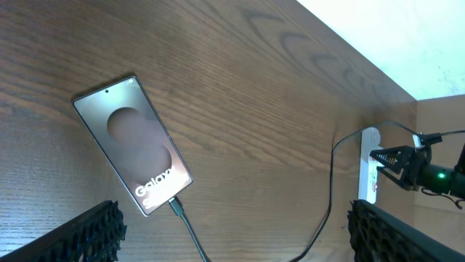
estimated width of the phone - 0.077 m
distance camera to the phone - 0.281 m
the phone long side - 0.161 m
